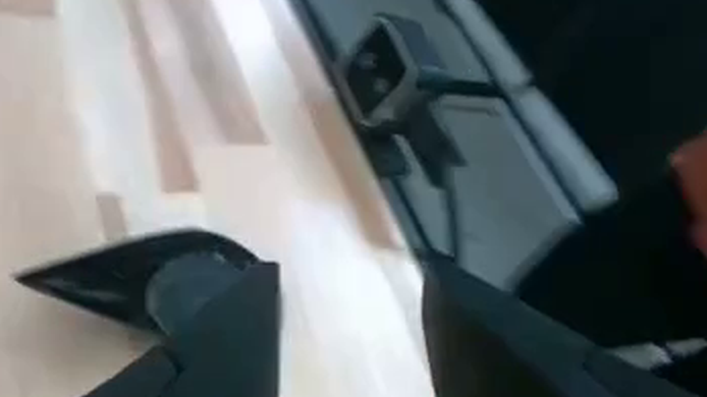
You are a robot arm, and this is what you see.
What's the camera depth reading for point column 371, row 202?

about 32.3 cm

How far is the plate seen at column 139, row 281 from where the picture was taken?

about 22.3 cm

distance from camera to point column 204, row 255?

about 24.6 cm

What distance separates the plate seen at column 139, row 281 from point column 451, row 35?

about 219.7 cm

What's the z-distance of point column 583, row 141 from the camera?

about 213.0 cm

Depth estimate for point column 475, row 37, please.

about 234.0 cm

